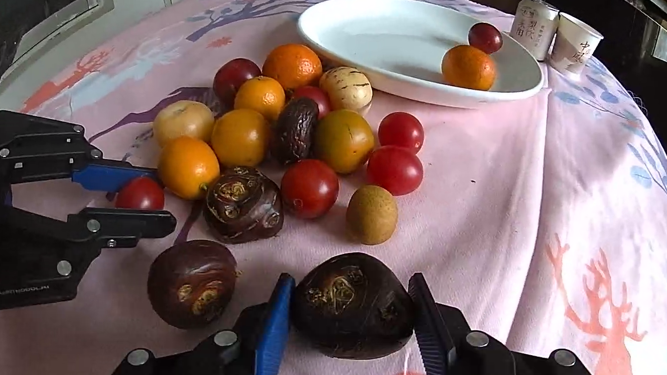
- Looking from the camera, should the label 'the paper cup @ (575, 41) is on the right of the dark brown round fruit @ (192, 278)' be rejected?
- no
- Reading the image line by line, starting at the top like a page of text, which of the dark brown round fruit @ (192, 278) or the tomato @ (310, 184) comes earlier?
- the tomato
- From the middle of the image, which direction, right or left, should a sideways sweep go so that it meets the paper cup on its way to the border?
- right
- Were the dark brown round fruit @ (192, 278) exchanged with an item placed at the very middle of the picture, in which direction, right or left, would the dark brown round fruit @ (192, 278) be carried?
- right
